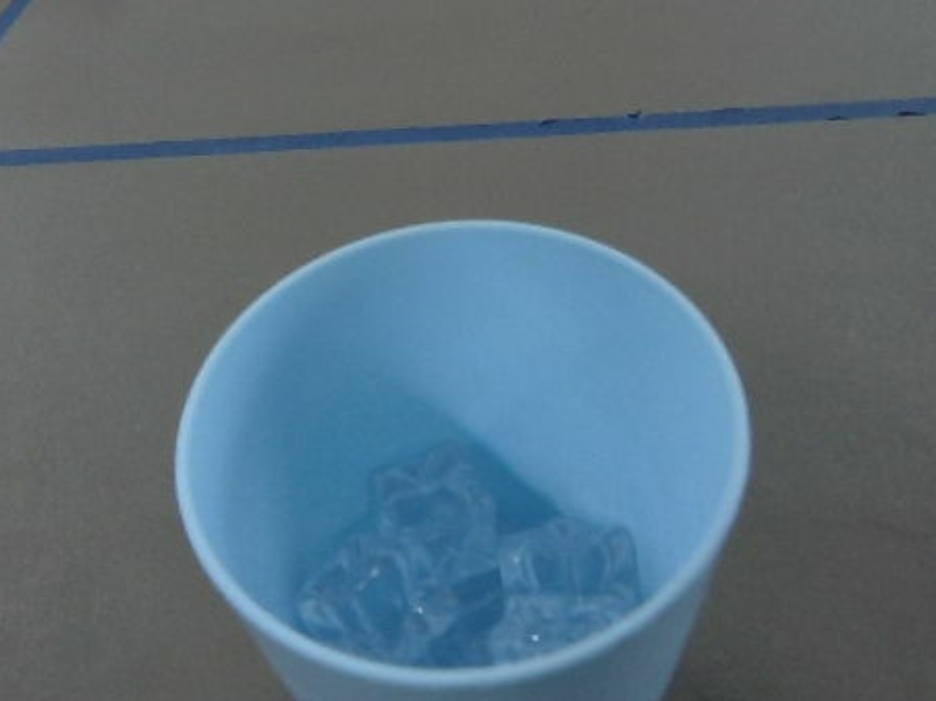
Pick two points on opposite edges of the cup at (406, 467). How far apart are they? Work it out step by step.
True size: about 7.5 cm
Edge pixels: (177, 467), (746, 467)
Size in pixels = 746 - 177 = 569 px
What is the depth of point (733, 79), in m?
0.346
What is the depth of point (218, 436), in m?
0.144
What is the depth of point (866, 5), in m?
0.378
